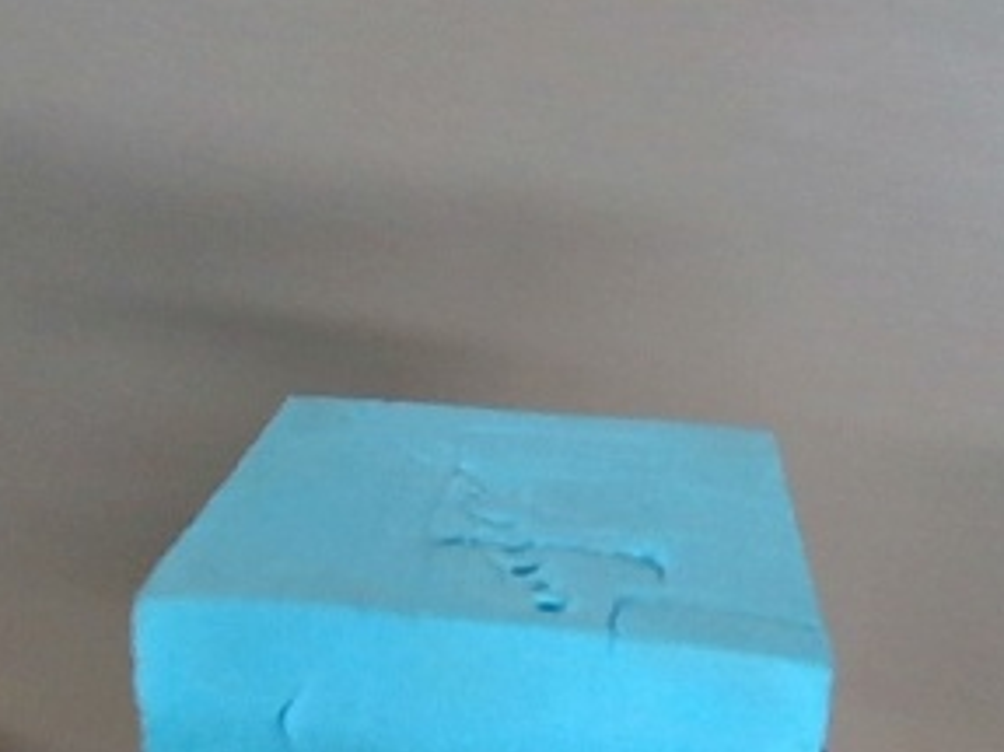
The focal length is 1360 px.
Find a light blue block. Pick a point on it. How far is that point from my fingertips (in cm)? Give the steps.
Where the fingertips would meet: at (496, 718), depth ≈ 16.4 cm
Light blue block: at (488, 673), depth ≈ 11.4 cm
Forward = object depth − fingertip depth = 11.4 − 16.4 = -5.0 cm
Right of the fingertips ≈ 0.3 cm
Down from the fingertips ≈ -2.2 cm
Distance = √(forward² + right² + down²) = √((-5.0)² + 0.3² + (-2.2)²) = 5.5 cm
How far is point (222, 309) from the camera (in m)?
0.33
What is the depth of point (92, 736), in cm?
33.6
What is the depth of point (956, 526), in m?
0.31
